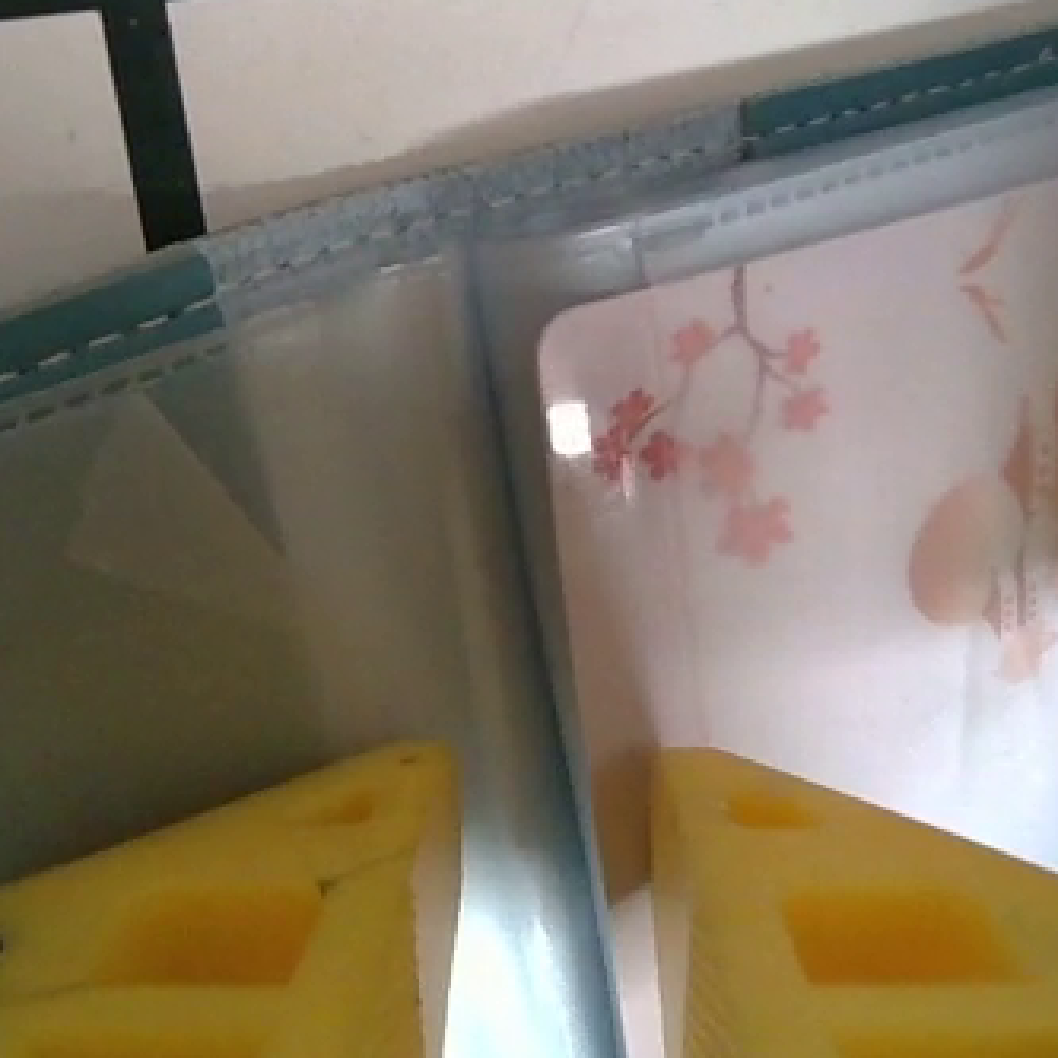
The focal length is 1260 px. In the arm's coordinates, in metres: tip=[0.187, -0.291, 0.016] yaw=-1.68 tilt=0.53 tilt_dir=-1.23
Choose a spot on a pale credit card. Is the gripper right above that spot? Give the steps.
Pale credit card: pixel (859, 436)
Spot straight below the gripper: (544, 795)
Gap right in the image ≈ 0.029 m
Gap up in the image ≈ 0.024 m
Image right, in the arm's axes = (cos(yaw), sin(yaw)) = (cos(-1.68), sin(-1.68)) = (-0.109, -0.994)
Image up, in the arm's axes = (-sin(yaw), cos(yaw)) = (0.994, -0.109)
Move = gap right × image right + gap up × image up = 0.029 × (-0.109, -0.994) + 0.024 × (0.994, -0.109) = (0.021, -0.031) m
New position = tip + move = (0.187, -0.291) + (0.021, -0.031) = (0.208, -0.322) m
Length of the move = √(0.021² + (-0.031)²) = 0.037 m
Lined up (within 0.02 m)? 0.037 ≥ 0.02, so no
